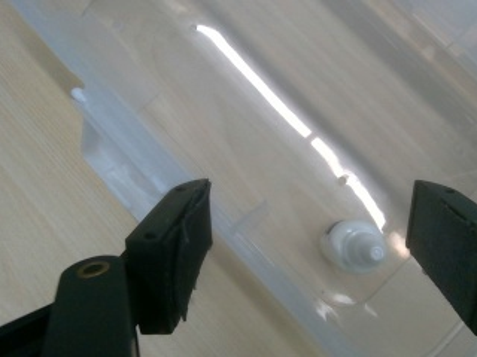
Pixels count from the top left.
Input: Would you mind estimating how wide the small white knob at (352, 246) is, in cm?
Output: 4.3 cm
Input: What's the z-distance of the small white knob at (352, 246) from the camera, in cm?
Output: 22.8 cm
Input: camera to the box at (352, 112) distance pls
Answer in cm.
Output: 24.4 cm
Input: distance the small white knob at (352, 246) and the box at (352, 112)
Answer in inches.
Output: 3.9 in
